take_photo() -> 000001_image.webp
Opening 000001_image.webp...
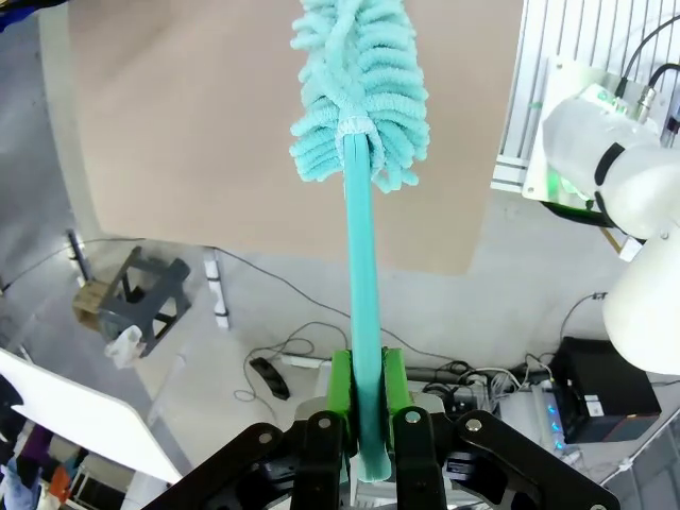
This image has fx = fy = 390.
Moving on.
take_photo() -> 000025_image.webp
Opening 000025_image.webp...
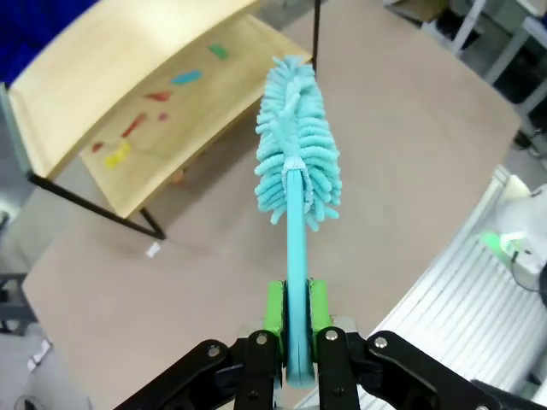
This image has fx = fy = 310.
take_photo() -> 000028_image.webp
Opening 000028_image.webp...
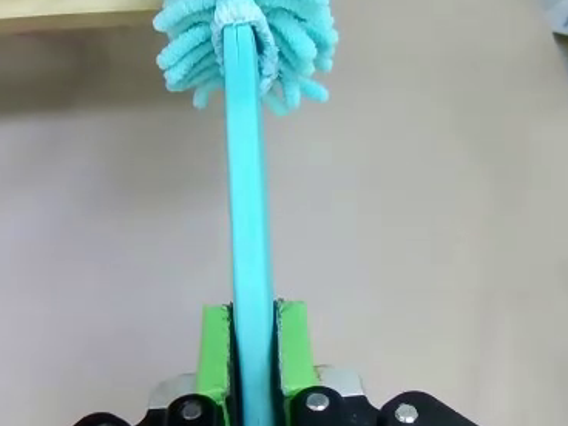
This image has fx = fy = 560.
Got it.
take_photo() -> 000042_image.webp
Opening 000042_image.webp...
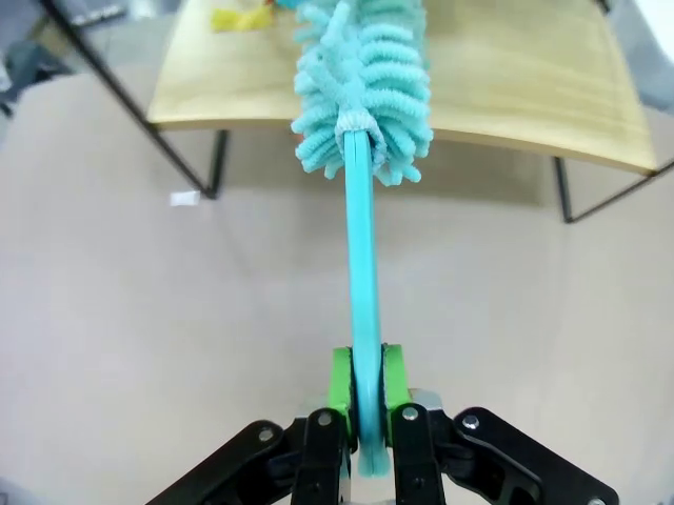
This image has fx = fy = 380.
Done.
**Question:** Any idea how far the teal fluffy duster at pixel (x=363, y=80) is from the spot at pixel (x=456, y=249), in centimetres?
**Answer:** My estimate is 26cm.

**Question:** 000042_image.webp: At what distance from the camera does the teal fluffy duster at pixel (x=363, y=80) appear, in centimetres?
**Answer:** About 16cm from the camera.

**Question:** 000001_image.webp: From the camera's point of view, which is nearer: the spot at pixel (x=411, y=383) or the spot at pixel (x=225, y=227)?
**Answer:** I'd say the spot at pixel (x=225, y=227).

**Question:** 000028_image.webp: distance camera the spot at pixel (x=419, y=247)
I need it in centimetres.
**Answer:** About 48cm from the camera.

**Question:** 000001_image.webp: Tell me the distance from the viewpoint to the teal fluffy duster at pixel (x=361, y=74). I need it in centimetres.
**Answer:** Its depth is about 16cm.

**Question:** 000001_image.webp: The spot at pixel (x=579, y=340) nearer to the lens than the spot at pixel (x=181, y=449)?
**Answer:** Yes

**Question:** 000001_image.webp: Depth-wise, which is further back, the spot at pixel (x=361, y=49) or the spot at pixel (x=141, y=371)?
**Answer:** The spot at pixel (x=141, y=371) is the farther one.

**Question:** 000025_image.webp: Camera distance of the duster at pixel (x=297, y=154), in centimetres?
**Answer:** 21cm, roughly.

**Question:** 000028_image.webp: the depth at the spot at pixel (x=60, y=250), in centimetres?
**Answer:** Somewhere near 38cm.

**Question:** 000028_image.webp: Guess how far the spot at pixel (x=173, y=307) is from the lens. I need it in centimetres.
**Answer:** The spot at pixel (x=173, y=307) sits about 40cm away.

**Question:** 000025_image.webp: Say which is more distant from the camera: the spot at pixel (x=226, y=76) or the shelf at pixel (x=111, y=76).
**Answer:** The spot at pixel (x=226, y=76), by depth.

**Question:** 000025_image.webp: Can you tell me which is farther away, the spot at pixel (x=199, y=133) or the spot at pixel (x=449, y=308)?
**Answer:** The more distant is the spot at pixel (x=449, y=308).

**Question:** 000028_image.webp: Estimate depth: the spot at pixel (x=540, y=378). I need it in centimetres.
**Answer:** Maybe 50cm.

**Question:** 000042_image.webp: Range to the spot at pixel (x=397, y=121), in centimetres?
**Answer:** The spot at pixel (x=397, y=121) sits about 17cm away.

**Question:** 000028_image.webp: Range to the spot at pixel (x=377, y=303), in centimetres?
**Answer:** About 45cm from the camera.

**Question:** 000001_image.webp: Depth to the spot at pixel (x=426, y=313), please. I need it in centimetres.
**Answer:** Looks like 173cm.

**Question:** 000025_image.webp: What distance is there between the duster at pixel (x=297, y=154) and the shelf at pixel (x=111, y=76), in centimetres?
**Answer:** About 22cm, straight-line.

